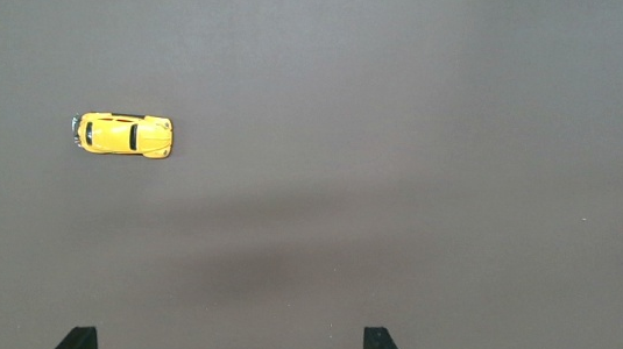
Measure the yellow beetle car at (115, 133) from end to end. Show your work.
Physical size ≈ 11.3 cm
Edge pixels: (74, 130), (171, 138)
Size in pixels = √((171 − 74)² + (138 − 130)²) = 97 px
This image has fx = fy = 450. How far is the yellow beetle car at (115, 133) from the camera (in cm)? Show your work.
Distance = focal length × physical size / size in pixels = 450 × 11.3 / 97 = 52.4 cm
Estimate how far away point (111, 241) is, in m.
0.552
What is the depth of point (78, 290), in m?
0.561
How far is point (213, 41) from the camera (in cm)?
51.5
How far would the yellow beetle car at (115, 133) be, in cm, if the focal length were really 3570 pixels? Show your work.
Distance = focal length × physical size / size in pixels = 3570 × 11.3 / 97 = 415.9 cm
